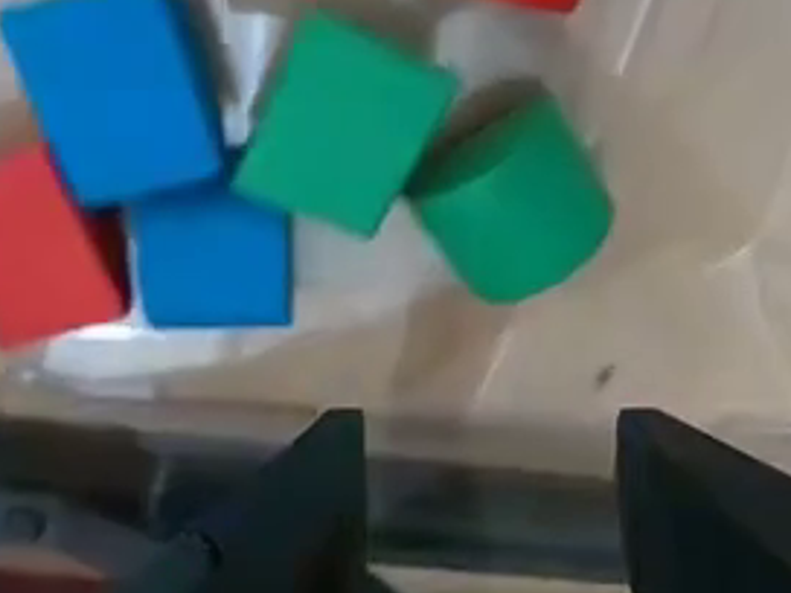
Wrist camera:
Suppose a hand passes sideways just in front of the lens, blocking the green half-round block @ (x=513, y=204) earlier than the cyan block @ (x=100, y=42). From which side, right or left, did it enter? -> right
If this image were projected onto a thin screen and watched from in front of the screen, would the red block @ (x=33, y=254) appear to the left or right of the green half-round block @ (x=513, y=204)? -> left
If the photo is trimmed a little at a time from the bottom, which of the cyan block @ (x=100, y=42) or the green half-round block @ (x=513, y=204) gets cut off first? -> the green half-round block
